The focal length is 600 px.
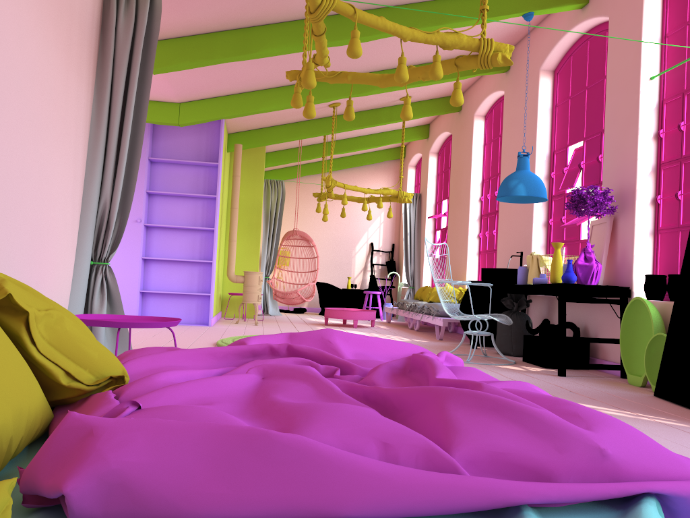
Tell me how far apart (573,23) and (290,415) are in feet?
22.0

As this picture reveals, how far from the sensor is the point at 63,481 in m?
1.02

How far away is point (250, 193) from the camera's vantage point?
426 inches

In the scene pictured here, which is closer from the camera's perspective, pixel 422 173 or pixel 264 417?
pixel 264 417

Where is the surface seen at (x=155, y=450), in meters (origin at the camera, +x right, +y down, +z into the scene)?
(-0.35, 0.34, 1.09)

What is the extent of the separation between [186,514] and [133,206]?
790cm

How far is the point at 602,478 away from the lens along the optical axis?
137cm

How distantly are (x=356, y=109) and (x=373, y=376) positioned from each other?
28.4 feet

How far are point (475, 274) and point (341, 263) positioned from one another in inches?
200

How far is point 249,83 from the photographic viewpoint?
757 centimetres

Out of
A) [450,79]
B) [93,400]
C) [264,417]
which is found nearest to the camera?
[264,417]

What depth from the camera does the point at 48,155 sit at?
3.23 m

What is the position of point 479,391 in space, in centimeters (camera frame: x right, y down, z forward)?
(33, 31, 145)

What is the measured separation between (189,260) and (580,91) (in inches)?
218

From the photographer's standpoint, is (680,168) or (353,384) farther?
(680,168)

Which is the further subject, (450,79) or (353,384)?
(450,79)

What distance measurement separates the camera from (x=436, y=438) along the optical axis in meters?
1.38

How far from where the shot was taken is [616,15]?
587cm

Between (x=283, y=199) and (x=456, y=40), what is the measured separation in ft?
27.5

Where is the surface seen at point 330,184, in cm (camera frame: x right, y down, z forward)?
(-22, -126, 923)

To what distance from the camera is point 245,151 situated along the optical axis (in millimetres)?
10822

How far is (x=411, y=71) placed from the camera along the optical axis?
4.69 meters

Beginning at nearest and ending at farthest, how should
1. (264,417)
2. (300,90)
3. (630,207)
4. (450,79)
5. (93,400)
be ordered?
(264,417) < (93,400) < (300,90) < (630,207) < (450,79)
